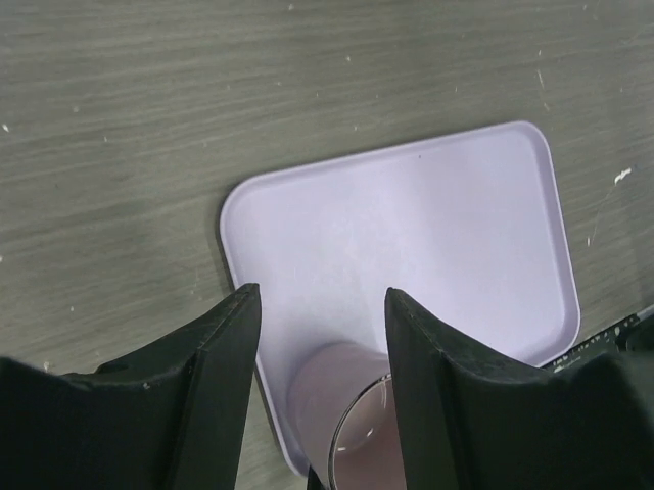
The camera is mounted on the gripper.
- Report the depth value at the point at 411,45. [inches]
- Relative to the camera, the point at 411,45 sits at a depth of 13 in.
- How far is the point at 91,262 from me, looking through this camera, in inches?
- The point at 91,262 sits 9 in from the camera.
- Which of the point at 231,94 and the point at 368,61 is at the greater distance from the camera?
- Checking the point at 231,94 against the point at 368,61, the farther from the camera turns out to be the point at 368,61.
